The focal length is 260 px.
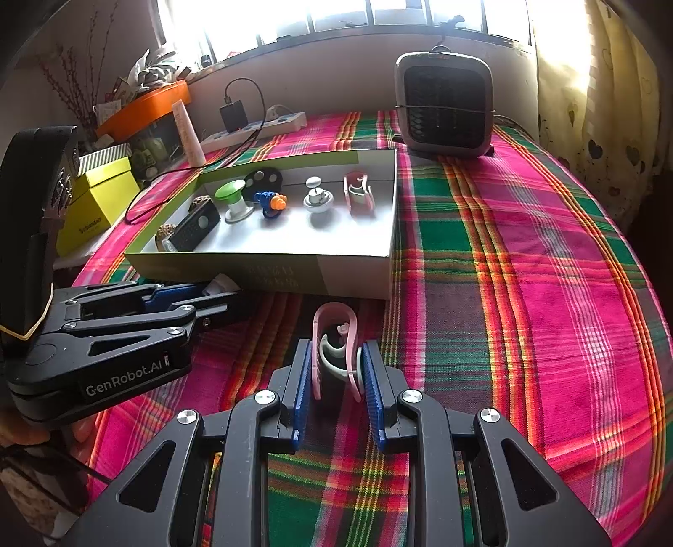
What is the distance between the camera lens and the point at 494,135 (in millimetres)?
327

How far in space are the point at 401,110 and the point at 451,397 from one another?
11.73 inches

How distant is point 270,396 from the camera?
7.8 centimetres

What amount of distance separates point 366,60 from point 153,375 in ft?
2.161

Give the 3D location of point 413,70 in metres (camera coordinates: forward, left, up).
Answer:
(0.205, -0.087, 0.233)

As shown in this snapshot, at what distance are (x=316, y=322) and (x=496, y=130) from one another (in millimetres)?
484

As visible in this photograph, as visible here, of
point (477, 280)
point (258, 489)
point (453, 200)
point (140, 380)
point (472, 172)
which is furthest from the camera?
point (472, 172)

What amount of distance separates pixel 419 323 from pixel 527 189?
0.696 feet

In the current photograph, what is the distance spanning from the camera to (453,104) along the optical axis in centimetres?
21.5

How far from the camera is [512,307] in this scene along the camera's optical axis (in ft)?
0.428

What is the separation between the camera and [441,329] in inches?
5.24

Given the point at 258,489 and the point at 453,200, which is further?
the point at 453,200

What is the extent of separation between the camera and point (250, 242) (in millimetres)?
210

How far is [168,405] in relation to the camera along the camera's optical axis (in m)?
0.124

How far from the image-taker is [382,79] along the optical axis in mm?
454

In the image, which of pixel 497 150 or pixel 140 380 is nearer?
pixel 140 380

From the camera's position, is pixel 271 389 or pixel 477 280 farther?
pixel 477 280

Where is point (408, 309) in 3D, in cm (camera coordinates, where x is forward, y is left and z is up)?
(14.5, -4.2, -1.6)

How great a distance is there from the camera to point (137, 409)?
0.123m

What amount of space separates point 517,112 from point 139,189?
92.8 centimetres

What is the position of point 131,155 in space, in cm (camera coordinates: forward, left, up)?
(41.3, 48.2, 29.9)

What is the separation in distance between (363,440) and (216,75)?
79.5 centimetres

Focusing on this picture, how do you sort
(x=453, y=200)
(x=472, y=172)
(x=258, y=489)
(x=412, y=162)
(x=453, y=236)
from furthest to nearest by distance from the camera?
(x=412, y=162) → (x=472, y=172) → (x=453, y=200) → (x=453, y=236) → (x=258, y=489)
